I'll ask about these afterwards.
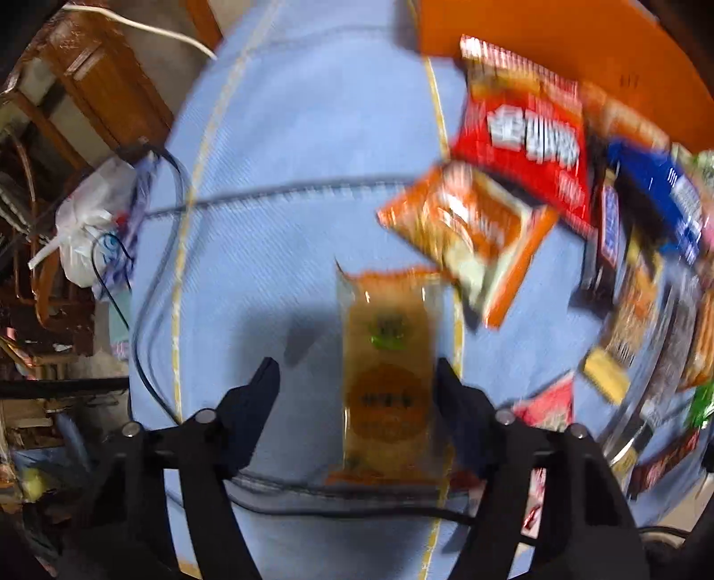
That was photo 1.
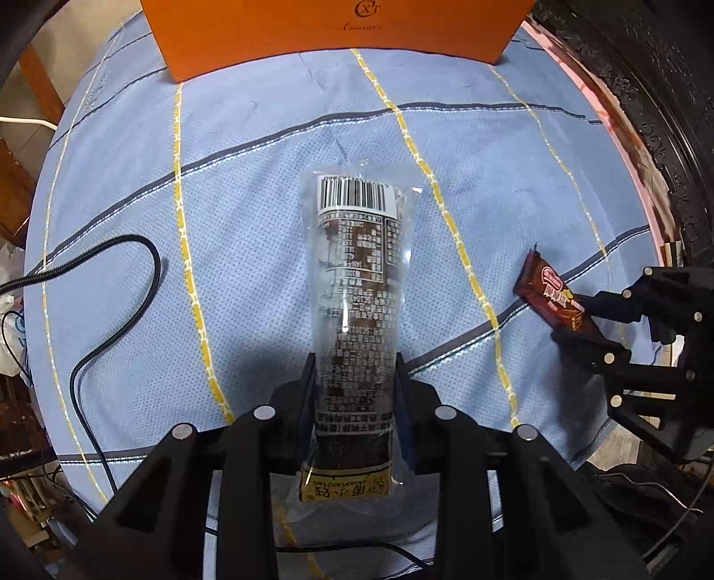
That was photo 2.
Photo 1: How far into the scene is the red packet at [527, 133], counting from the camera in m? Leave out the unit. 0.099
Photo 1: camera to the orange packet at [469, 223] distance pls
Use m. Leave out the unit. 0.112
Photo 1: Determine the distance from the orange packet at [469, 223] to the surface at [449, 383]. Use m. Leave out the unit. 0.069
